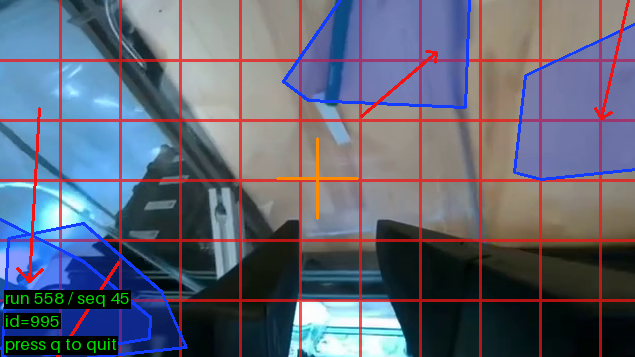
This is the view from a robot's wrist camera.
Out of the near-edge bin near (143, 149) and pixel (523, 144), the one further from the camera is the near-edge bin near (143, 149).
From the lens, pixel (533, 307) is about 45 millimetres away.
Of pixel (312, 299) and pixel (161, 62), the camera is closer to pixel (161, 62).
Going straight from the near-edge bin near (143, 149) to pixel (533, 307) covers 274 millimetres.
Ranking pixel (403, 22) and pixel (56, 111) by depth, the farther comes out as pixel (56, 111).
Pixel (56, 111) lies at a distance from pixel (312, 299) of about 274 millimetres.
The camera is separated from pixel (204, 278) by 368 millimetres.
